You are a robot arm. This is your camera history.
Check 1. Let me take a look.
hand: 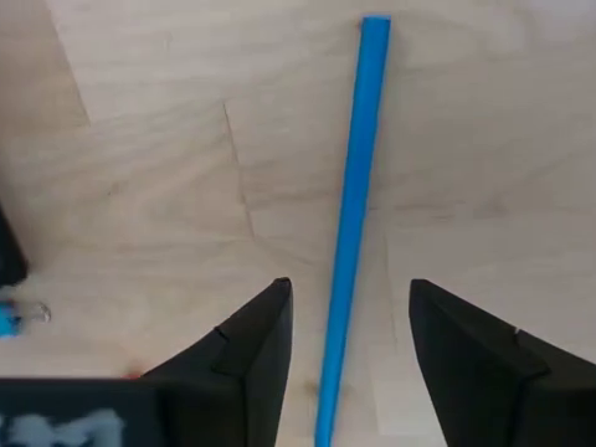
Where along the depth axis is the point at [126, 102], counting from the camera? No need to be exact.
13 cm.
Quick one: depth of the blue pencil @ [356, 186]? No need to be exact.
12 cm.
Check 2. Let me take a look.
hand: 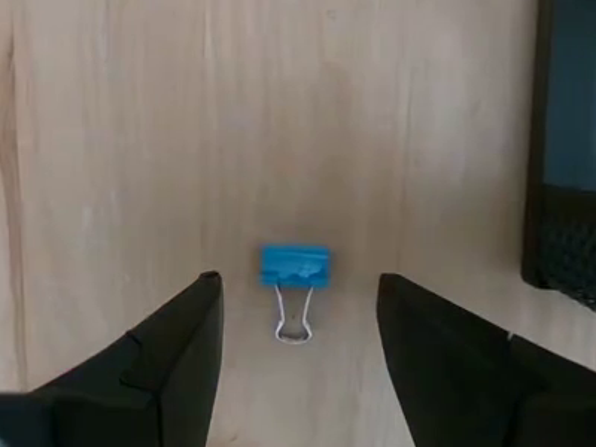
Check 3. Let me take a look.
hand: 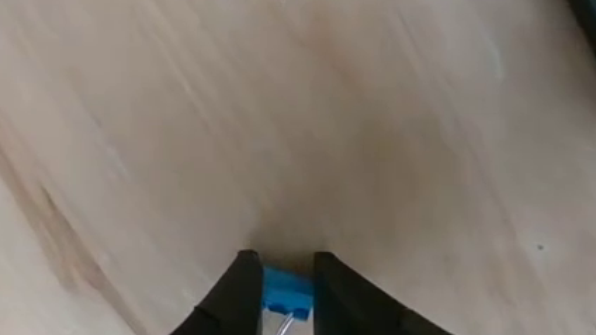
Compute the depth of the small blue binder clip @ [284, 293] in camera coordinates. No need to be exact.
10 cm.
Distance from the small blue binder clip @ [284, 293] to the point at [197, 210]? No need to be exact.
3 cm.
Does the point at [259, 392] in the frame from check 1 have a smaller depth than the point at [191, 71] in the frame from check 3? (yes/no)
Yes.
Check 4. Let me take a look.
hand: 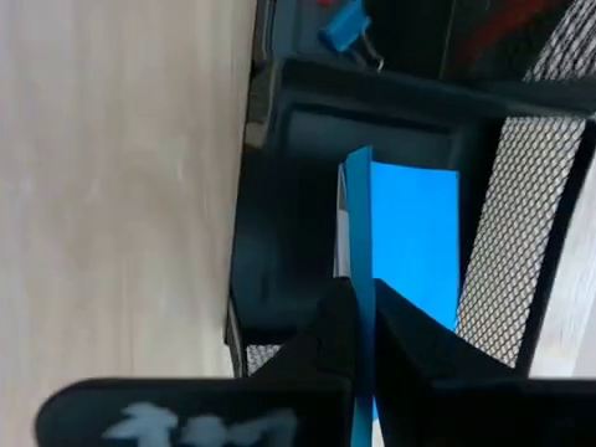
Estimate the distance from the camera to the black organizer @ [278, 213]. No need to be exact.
16 cm.
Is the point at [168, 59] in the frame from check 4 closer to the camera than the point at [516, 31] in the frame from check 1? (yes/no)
No.
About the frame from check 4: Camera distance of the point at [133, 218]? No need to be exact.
15 cm.
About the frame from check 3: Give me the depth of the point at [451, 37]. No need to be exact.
10 cm.
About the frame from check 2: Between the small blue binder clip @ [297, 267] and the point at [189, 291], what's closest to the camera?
The point at [189, 291].
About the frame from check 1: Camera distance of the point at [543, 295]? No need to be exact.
13 cm.
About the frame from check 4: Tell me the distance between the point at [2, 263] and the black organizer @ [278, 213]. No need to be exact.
10 cm.
